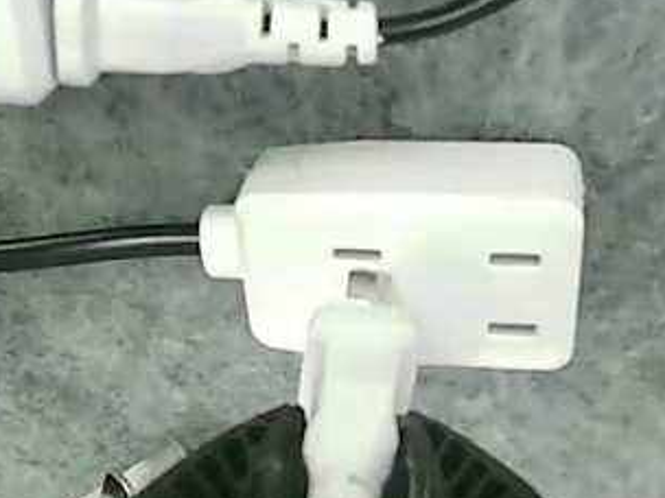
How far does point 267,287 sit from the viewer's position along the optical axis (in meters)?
0.15

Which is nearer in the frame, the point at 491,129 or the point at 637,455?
the point at 491,129

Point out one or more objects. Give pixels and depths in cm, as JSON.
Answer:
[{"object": "socket block", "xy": [438, 274], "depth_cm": 13.7}]

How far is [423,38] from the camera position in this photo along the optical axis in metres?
0.14

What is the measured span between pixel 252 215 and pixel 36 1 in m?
0.04

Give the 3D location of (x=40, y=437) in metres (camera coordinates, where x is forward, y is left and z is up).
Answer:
(0.193, 0.056, -0.036)

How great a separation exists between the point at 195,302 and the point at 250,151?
0.102 ft

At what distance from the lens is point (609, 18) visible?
0.13m

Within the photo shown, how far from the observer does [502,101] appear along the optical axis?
0.14 m

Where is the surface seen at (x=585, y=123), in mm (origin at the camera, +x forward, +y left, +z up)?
(142, -37, 18)

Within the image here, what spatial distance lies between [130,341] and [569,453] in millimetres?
81

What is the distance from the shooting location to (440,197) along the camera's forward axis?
0.435 feet

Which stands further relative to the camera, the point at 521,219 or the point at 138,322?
the point at 138,322

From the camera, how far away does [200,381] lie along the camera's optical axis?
179 mm

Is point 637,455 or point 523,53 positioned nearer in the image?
point 523,53

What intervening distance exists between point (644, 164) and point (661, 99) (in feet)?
0.04

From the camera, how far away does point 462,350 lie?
0.14 m

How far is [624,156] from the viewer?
0.14 m
